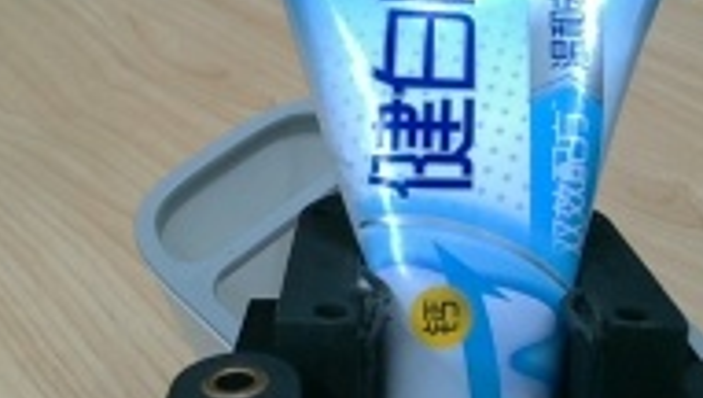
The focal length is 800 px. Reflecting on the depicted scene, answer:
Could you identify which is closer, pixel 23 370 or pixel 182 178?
pixel 182 178

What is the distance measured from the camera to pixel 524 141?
3.37 inches

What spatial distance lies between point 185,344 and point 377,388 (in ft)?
0.841

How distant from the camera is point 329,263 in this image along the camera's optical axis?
0.290 feet

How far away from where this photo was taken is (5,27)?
0.505 m

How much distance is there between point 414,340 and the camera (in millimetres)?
83

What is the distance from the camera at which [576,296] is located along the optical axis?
8.3 cm

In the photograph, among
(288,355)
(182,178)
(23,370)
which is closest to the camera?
(288,355)

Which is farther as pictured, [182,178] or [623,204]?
[623,204]

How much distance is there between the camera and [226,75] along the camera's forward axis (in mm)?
446

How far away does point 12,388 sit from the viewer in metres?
0.322

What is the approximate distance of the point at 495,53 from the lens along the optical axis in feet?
0.284

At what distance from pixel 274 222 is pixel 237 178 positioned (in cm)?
3.1

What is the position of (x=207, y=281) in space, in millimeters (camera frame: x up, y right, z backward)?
(-21, -36, -203)

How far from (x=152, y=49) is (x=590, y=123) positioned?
1.365 ft

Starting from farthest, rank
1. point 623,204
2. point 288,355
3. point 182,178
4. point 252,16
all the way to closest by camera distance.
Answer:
point 252,16
point 623,204
point 182,178
point 288,355

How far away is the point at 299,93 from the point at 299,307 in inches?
14.08

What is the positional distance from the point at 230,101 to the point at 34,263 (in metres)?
0.130

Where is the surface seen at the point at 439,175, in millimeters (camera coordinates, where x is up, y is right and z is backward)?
(2, 9, -86)

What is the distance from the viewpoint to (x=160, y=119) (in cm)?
42.6

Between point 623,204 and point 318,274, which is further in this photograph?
point 623,204

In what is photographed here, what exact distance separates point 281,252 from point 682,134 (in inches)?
9.54

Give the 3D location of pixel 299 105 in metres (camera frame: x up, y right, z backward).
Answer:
(0.028, -0.015, -0.246)
